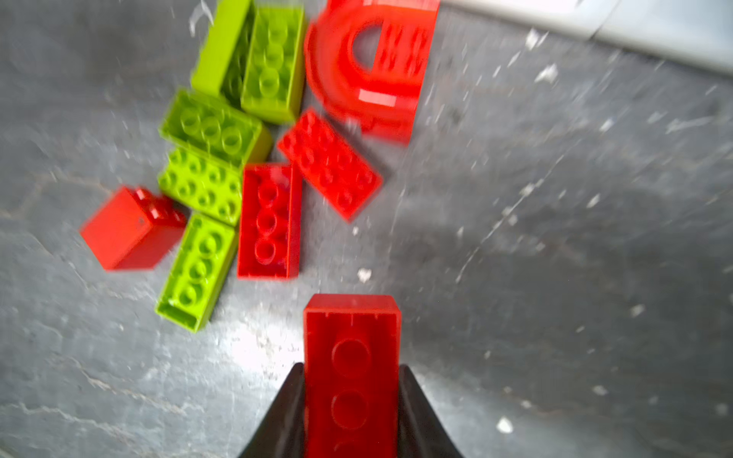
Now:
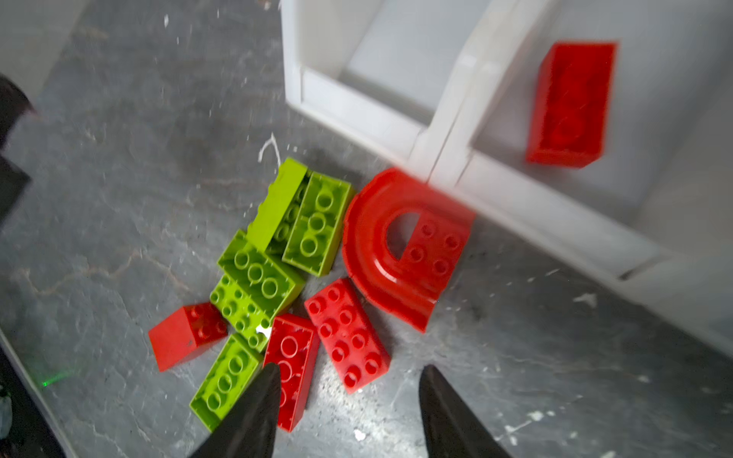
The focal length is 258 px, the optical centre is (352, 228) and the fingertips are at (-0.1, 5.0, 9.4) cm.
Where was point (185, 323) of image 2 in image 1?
[131, 204]
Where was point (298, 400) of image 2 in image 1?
[289, 251]
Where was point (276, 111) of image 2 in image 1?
out of view
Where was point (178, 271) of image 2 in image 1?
[111, 181]
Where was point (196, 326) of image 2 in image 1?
[146, 208]
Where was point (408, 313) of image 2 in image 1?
[390, 124]
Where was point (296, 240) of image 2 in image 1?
[253, 82]
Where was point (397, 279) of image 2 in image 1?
[372, 93]
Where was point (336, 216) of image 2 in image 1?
[293, 49]
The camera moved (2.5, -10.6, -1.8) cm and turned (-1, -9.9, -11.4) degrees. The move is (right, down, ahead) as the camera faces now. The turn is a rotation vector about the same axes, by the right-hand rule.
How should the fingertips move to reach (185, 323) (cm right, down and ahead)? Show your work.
In image 1: (131, 204)
Lens distortion: small
Corrected for the turn = (131, 204) rotated by (1, 9.9, 11.4) degrees = (206, 168)
Parallax in y = 168 - 323 = -155 px
Pixels from centre = 168 - 228 = -60 px
Depth = (focal length · move down - pixels from centre · move ahead) / parallax = (258 · (-10.6) - (-60) · (-1.8)) / (-155) = (-2734.8 - 108) / (-155) = -2842.8 / (-155) = 18.3 cm
Right of the camera ≈ -11.8 cm
Down from the camera ≈ 6.3 cm
From the fingertips = (right, down, depth) - fingertips = (-11.8, 6.3, 18.3) - (-0.1, 5.0, 9.4) = (-11.7, 1.3, 8.9) cm
Between the fingers? no
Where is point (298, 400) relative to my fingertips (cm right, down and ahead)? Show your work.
In image 1: (289, 251)
Lens distortion: small
Corrected for the turn = (289, 251) rotated by (1, 9.9, 11.4) degrees = (332, 238)
Parallax in y = 238 - 400 = -162 px
Pixels from centre = 238 - 228 = 10 px
Depth = (focal length · move down - pixels from centre · move ahead) / parallax = (258 · (-10.6) - 10 · (-1.8)) / (-162) = (-2734.8 - (-18)) / (-162) = -2716.8 / (-162) = 16.8 cm
Right of the camera ≈ -3.5 cm
Down from the camera ≈ 10.5 cm
From the fingertips = (right, down, depth) - fingertips = (-3.5, 10.5, 16.8) - (-0.1, 5.0, 9.4) = (-3.4, 5.5, 7.4) cm
Between the fingers? no
